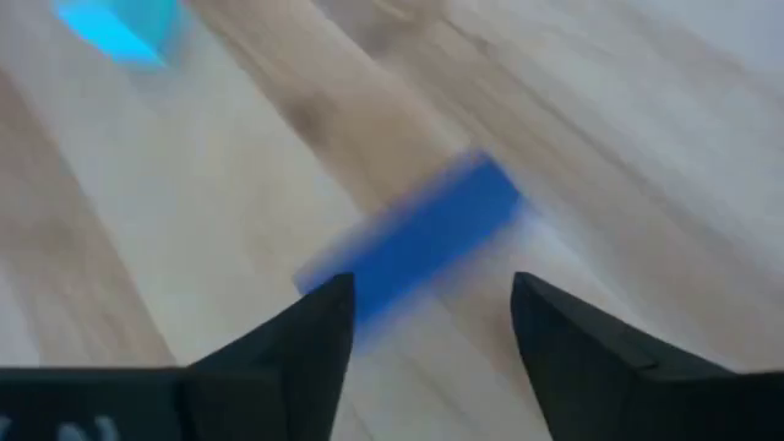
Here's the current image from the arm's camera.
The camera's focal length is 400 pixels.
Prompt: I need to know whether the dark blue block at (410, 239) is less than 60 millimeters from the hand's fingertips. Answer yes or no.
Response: Yes.

